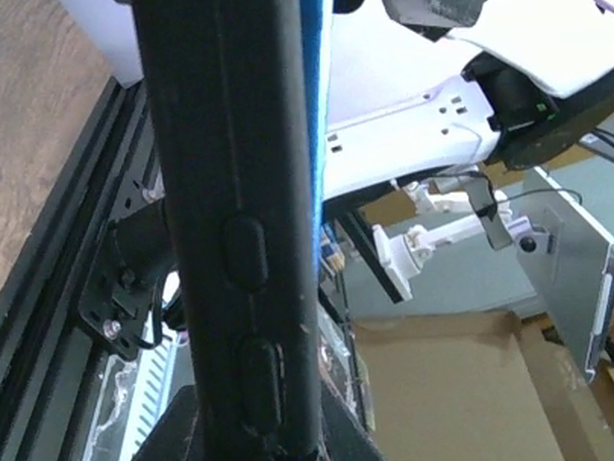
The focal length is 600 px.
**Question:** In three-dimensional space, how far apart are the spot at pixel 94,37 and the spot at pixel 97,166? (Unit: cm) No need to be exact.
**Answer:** Just about 20 cm.

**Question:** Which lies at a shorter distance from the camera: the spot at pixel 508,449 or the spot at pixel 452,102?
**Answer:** The spot at pixel 452,102 is in front.

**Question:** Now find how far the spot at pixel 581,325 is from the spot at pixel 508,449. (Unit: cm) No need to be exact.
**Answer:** Close to 264 cm.

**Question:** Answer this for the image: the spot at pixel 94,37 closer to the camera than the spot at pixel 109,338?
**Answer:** No.

